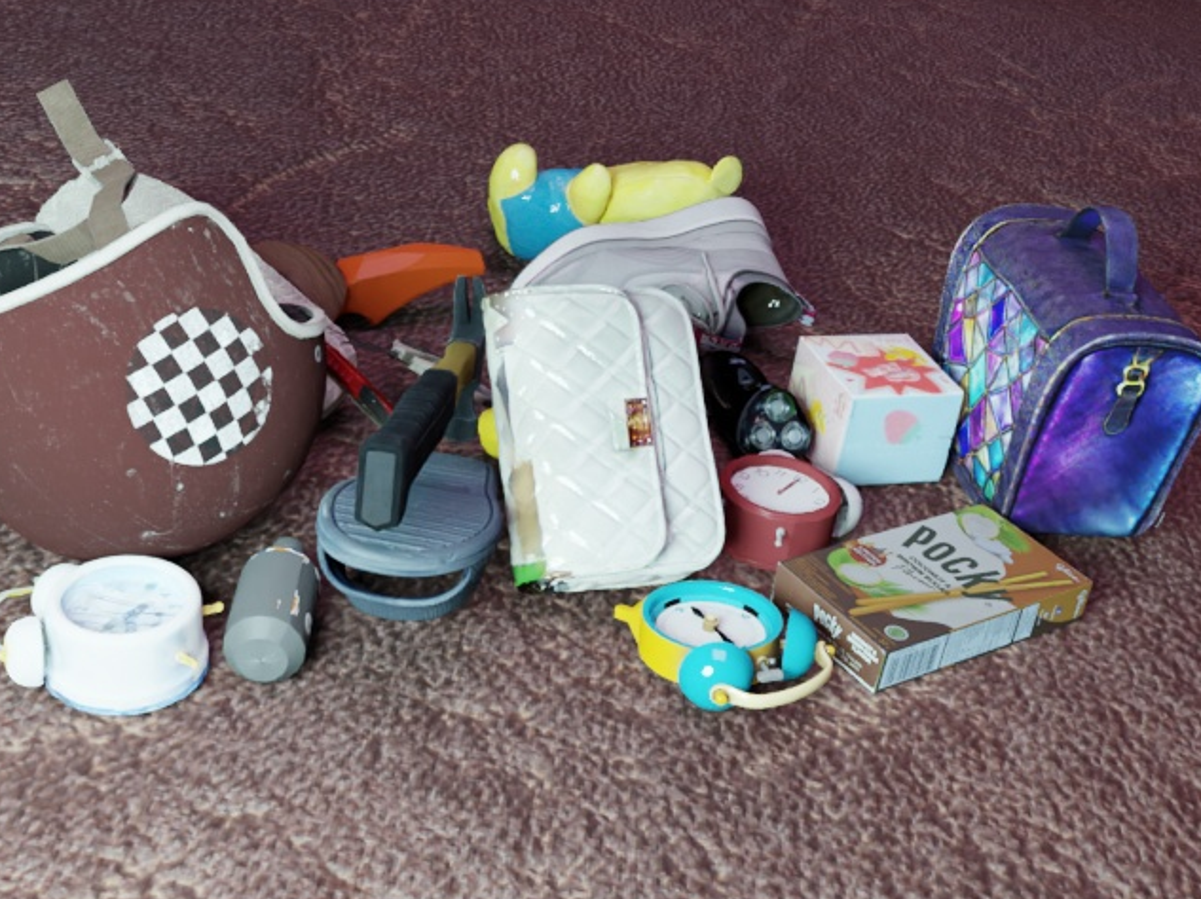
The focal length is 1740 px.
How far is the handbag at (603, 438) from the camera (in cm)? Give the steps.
Edges: (603, 286), (603, 591)
Actual size across the line of sight ≈ 19.2 cm
Size in the image = 591 − 286 = 305 px
Depth = focal length × actual size ÷ size in the image = 1740 × 19.2 ÷ 305 = 109.5 cm
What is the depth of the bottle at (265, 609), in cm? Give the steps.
Edges: (286, 536), (261, 683)
Actual size across the line of sight ≈ 8.5 cm
Size in the image = √((286 − 261)² + (683 − 536)²) = 149 px
Depth = focal length × actual size ÷ size in the image = 1740 × 8.5 ÷ 149 = 99.3 cm
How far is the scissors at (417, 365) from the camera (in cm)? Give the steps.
Edges: (330, 382), (488, 388)
Actual size across the line of sight ≈ 11.2 cm
Size in the image = √((488 − 330)² + (388 − 382)²) = 158 px
Depth = focal length × actual size ÷ size in the image = 1740 × 11.2 ÷ 158 = 123.3 cm
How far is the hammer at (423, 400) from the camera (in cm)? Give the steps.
Edges: (481, 287), (359, 522)
Actual size across the line of sight ≈ 15.7 cm
Size in the image = √((481 − 359)² + (522 − 287)²) = 265 px
Depth = focal length × actual size ÷ size in the image = 1740 × 15.7 ÷ 265 = 103.1 cm
